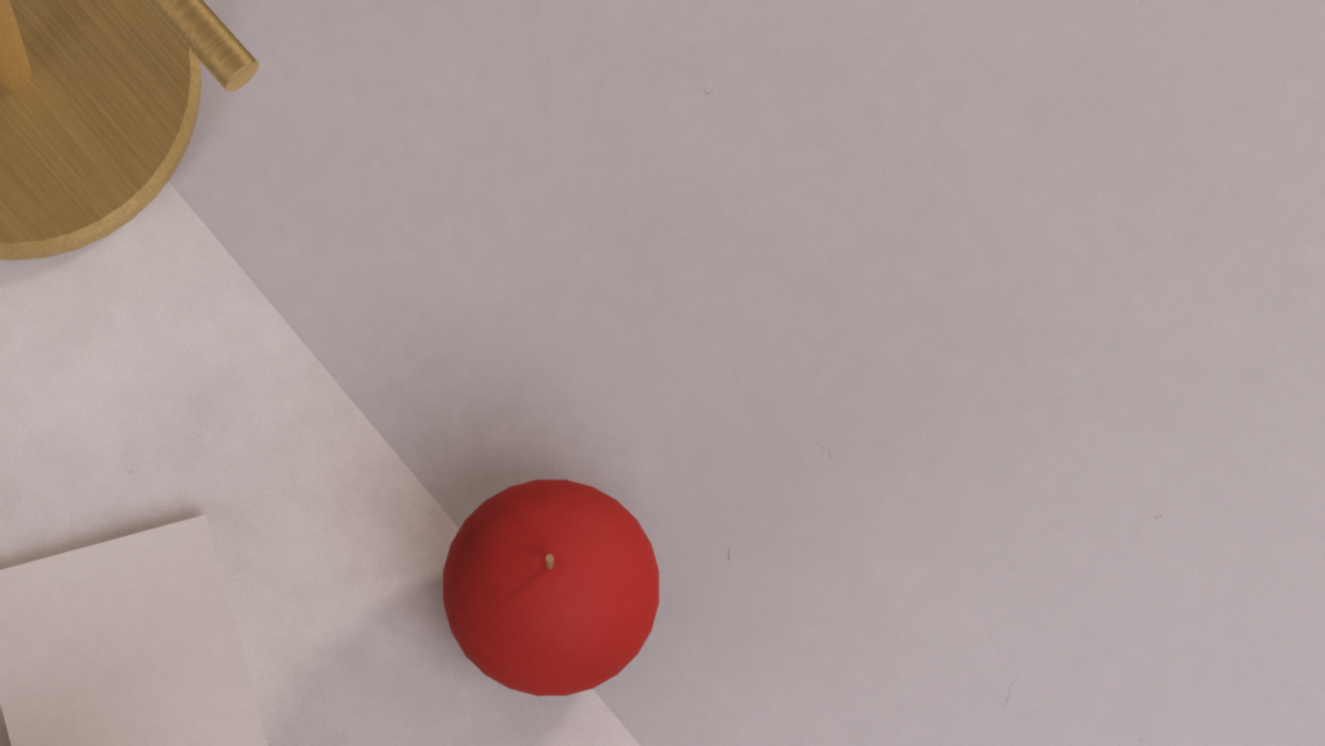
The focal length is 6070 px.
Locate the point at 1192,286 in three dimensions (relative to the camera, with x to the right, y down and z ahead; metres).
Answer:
(0.182, -0.030, 2.082)

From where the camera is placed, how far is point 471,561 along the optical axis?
199.6cm

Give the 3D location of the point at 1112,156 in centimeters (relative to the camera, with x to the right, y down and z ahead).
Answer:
(15.5, -7.5, 209.4)

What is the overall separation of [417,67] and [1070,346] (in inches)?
9.66

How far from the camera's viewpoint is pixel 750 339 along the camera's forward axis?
2.076m

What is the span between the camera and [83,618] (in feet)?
6.696

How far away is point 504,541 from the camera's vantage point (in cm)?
199.2

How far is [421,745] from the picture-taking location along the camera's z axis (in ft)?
6.691

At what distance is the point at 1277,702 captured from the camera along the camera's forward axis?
80.53 inches

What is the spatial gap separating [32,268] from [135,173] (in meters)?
0.049

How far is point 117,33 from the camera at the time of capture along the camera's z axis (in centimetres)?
208.8

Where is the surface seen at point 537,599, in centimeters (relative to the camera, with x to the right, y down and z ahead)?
(-4.1, 7.4, 198.6)

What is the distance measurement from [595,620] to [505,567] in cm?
3.4

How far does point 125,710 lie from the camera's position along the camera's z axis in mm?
2033

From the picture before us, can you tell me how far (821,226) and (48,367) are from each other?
269 millimetres

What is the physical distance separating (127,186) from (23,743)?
0.195 metres

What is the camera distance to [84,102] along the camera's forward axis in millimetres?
2081

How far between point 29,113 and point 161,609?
17.9 cm
